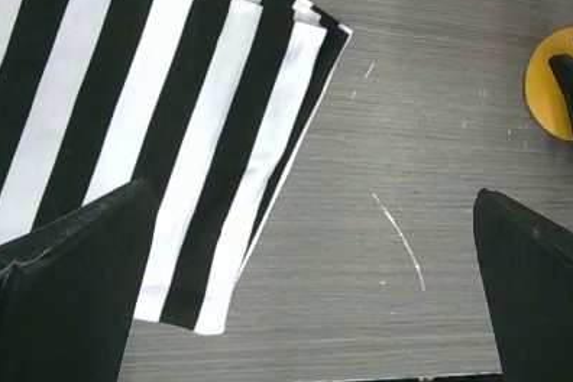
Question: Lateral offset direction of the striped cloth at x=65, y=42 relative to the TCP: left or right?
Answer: left

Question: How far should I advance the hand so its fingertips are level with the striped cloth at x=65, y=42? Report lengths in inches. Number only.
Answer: 5

